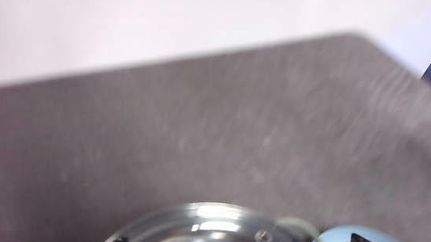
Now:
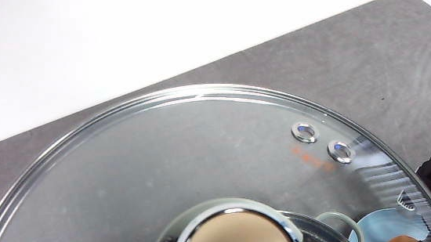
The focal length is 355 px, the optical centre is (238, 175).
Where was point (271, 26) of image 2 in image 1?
[229, 35]
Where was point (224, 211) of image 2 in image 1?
moved
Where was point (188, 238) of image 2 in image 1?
moved
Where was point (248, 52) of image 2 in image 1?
[203, 59]
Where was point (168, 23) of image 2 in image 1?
[114, 3]
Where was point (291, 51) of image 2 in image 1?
[248, 64]
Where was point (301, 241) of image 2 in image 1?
on the gripper
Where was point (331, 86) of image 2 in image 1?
[287, 103]
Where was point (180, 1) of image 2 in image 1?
out of view
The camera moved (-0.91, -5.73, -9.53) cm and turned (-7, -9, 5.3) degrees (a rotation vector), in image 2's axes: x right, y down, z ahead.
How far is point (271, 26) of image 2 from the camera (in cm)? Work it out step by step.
Match in image 1: (229, 35)
Lens distortion: small
Corrected for the turn = (229, 35) rotated by (7, 9, -5.3) degrees = (270, -20)
Parallax in y = -20 - 26 = -46 px
Pixels from centre = -20 - 175 = -195 px
Depth = (focal length × move down - pixels from centre × move ahead) / parallax = (355 × (-5.73) - (-195) × (-9.53)) / (-46) = (-2034.15 - 1858.35) / (-46) = -3892.5 / (-46) = 84.6 cm
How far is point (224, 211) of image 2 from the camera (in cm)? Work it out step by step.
Match in image 1: it moved, so can't triangulate
Estimated depth ≈ 11.6 cm
